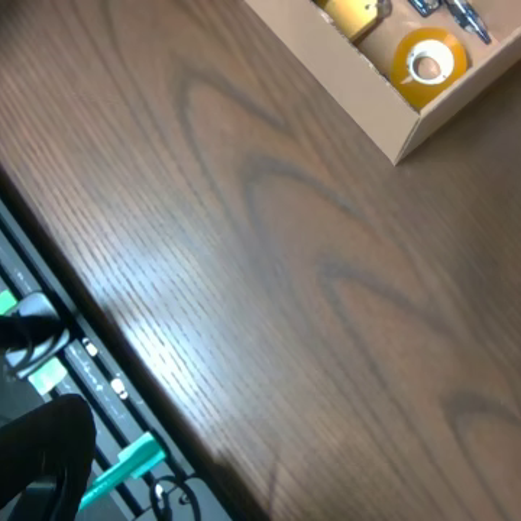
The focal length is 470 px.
For the box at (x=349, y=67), give the up-or-down offset from the gripper's boresight in the wrist image. (Unit: centimeters)
Jog 5.8 centimeters up.

Find the distance between the tape roll and the camera. (Unit: centimeters)
The tape roll sits about 35.7 centimeters away.

Estimate how much forward motion is left before the fingertips draw even with the box. (Unit: centimeters)
Approx. 24.3 centimeters.

What's the sideways correction so the jaws line up with the tape roll, in centimeters?
Maybe 8.8 centimeters right.

How should I move, left or right, to get my gripper in line with the box?
Right, as far as I can tell.

